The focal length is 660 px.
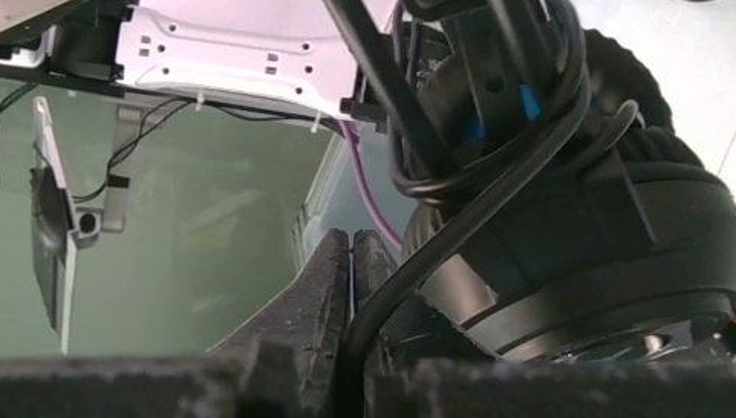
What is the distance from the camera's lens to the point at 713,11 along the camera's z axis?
393mm

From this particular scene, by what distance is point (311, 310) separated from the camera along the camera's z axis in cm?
9.4

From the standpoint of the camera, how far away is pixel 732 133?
37.6cm

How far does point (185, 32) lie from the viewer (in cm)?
50.7

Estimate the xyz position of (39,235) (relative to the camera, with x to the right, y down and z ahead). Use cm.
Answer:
(-38.8, 3.0, 76.9)

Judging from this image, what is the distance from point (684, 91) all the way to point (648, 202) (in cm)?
29.0

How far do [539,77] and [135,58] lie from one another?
439 millimetres

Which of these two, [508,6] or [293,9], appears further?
[293,9]

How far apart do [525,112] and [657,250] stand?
48 millimetres

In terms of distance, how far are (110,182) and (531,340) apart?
823mm

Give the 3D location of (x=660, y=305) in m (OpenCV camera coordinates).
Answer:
(0.068, 0.022, 0.156)

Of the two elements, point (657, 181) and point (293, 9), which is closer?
point (657, 181)

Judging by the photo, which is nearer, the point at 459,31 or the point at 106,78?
the point at 459,31

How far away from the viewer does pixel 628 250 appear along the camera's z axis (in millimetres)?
155

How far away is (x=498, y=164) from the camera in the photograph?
0.467ft

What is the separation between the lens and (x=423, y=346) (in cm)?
8.1

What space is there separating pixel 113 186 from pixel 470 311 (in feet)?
2.674

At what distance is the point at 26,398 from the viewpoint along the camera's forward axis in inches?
1.32

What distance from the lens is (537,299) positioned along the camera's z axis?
0.508 ft

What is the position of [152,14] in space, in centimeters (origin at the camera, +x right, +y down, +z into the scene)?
(-17.3, -15.5, 51.1)

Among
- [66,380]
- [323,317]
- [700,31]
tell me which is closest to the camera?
[66,380]

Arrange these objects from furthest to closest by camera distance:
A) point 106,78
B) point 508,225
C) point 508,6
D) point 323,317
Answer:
point 106,78
point 508,225
point 508,6
point 323,317

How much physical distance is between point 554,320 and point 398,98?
0.207 feet
